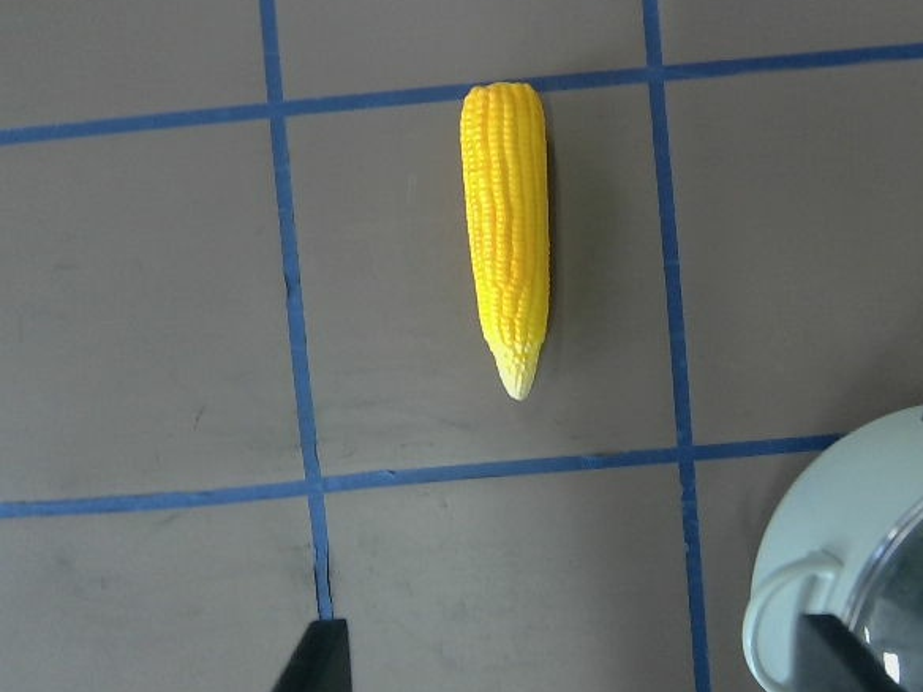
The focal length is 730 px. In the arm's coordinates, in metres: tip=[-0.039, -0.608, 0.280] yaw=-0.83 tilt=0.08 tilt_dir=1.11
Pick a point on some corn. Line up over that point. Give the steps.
Corn: at (503, 150)
Going straight down, the gripper lands at: (545, 454)
Offset right in the image: about -0.022 m
Offset up in the image: about 0.170 m
Image right, in the arm's axes = (cos(yaw), sin(yaw)) = (cos(-0.83), sin(-0.83)) = (0.675, -0.738)
Image up, in the arm's axes = (-sin(yaw), cos(yaw)) = (0.738, 0.675)
Move = offset right * image right + offset up * image up = -0.022 * (0.675, -0.738) + 0.170 * (0.738, 0.675) = (0.111, 0.131) m
Goal = tip + move = (-0.039, -0.608) + (0.111, 0.131) = (0.072, -0.477) m
Length of the move = sqrt(0.111^2 + 0.131^2) = 0.172 m
Already lined up (within 0.02 m)? 0.172 >= 0.02, so no
